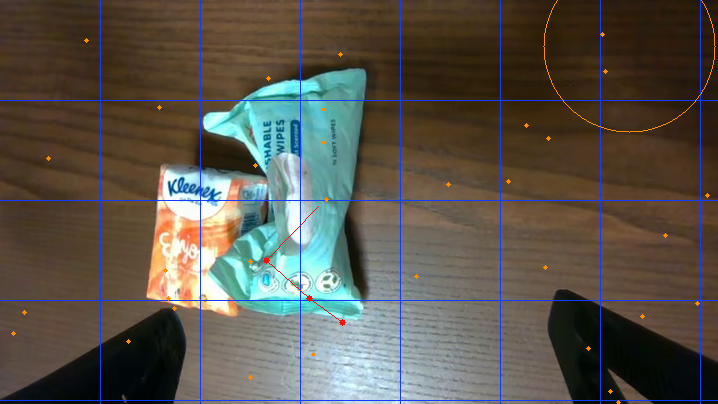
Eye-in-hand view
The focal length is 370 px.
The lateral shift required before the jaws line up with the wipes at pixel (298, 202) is 2.6 cm left.
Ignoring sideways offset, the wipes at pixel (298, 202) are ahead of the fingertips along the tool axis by 7.6 cm.
